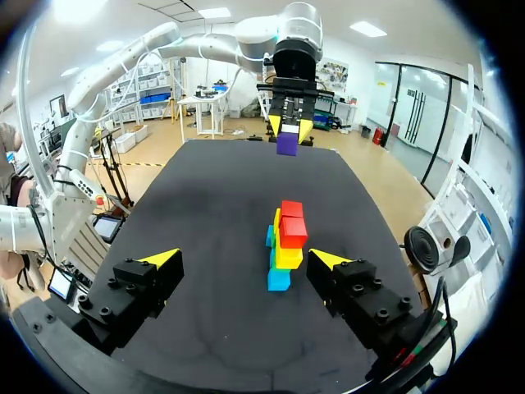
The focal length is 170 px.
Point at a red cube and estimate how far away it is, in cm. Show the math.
Pixel: (292, 229)
Endpoints: (293, 217), (293, 248)
Span in pixels = 248 - 217 = 31 px
Actual span ≈ 3.9 cm
Distance = focal length * actual span / span in pixels = 170 * 3.9 / 31 = 21.4 cm
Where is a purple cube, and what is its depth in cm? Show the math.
Pixel: (287, 139)
Endpoints: (277, 142), (297, 144)
Span in pixels = sqrt((297 - 277)^2 + (144 - 142)^2) = 20 px
Actual span ≈ 2.9 cm
Distance = focal length * actual span / span in pixels = 170 * 2.9 / 20 = 24.6 cm
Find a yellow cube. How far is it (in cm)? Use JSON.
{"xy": [289, 258], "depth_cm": 20.8}
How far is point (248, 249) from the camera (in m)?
0.31
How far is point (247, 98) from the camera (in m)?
3.80
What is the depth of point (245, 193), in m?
0.45
